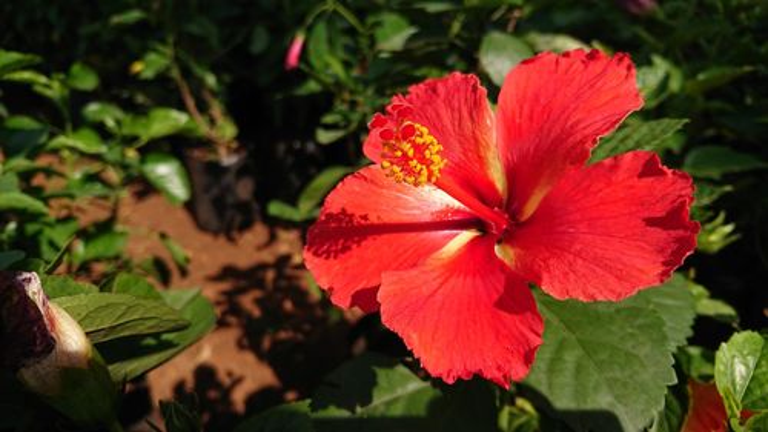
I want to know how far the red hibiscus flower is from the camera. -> 29.7 centimetres
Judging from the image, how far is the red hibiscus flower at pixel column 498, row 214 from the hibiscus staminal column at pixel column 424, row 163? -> 3.4 centimetres
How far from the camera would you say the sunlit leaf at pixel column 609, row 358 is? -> 28.1 centimetres
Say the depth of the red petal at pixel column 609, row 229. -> 25.7 centimetres
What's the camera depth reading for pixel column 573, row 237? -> 26.3 centimetres
